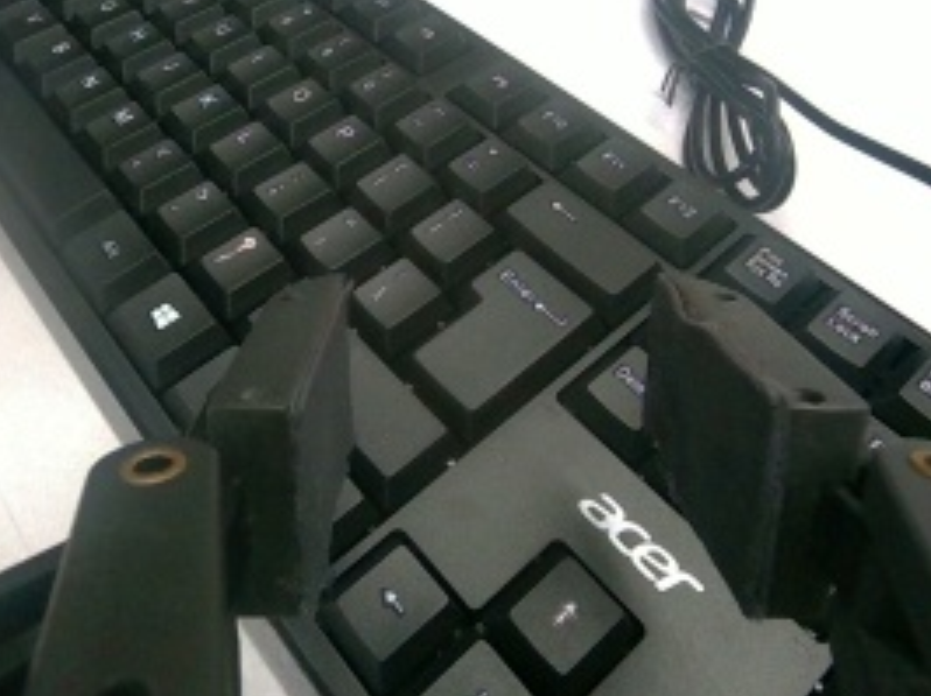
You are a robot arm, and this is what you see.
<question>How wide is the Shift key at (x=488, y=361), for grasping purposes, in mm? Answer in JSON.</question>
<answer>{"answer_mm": 19}</answer>
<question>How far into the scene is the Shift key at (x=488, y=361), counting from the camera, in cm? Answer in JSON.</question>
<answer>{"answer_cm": 14.1}</answer>
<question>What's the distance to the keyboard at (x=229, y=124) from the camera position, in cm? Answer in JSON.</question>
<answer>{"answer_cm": 18.5}</answer>
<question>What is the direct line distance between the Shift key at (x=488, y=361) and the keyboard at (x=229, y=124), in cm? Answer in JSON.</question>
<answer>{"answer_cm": 9.2}</answer>
